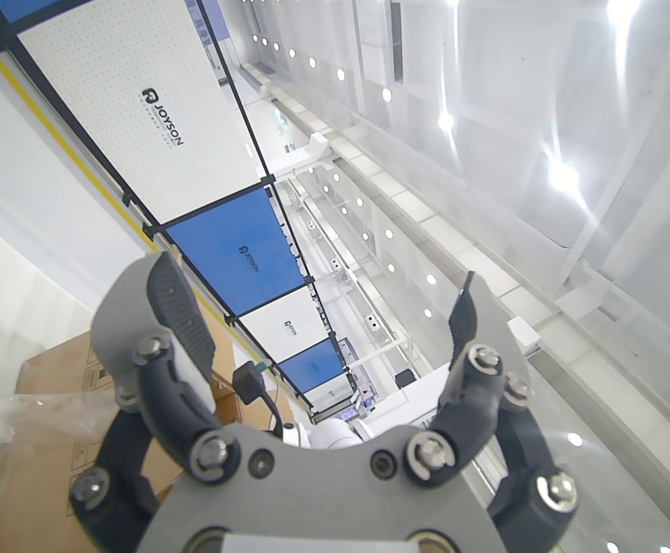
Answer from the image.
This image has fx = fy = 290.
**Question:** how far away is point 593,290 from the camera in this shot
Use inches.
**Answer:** That's 173.8 in.

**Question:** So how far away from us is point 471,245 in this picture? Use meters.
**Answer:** It's 5.770 m away.

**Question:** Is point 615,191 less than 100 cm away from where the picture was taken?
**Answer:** no

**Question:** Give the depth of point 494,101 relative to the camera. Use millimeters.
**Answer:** Close to 4252 mm.

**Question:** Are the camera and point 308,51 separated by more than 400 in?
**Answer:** no

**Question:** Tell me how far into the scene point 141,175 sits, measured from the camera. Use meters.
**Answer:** That's 2.098 m.

